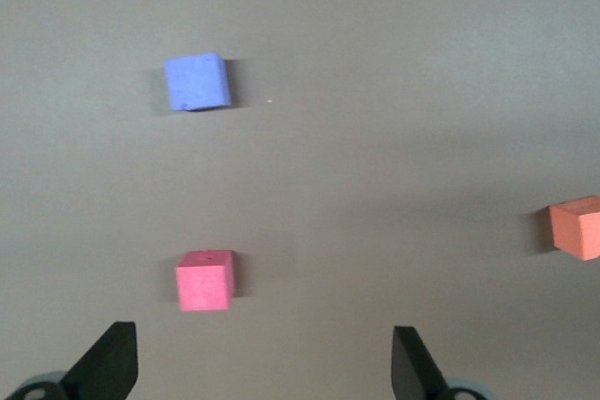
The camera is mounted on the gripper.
Operator: Which vertical edge of the picture, right or left, is nearest to the pinkish-red cube at (x=205, y=271)?
Robot: left
Operator: In a selfie-style mirrored version of this photo, is the purple-blue cube at (x=197, y=83) on the left side?
Robot: no
Operator: If the gripper swept sideways toward the pinkish-red cube at (x=205, y=271), which of its sides, left or right, would the gripper reach first, as seen from the camera?
Robot: right
Operator: With col = int(2 * x / width), which index would the purple-blue cube at (x=197, y=83) get, column 0 or column 1?
Robot: column 0
